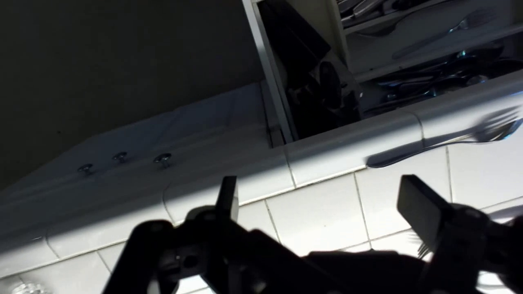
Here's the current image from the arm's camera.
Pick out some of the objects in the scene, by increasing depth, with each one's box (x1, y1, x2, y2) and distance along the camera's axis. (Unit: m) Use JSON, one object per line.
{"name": "silver spoon", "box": [367, 119, 523, 168], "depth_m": 0.343}
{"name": "silver fork", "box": [392, 7, 496, 59], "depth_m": 0.457}
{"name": "black plastic object", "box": [258, 0, 331, 73], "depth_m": 0.470}
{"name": "black plastic object", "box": [319, 62, 342, 109], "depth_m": 0.478}
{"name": "open white drawer", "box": [243, 0, 523, 143], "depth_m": 0.479}

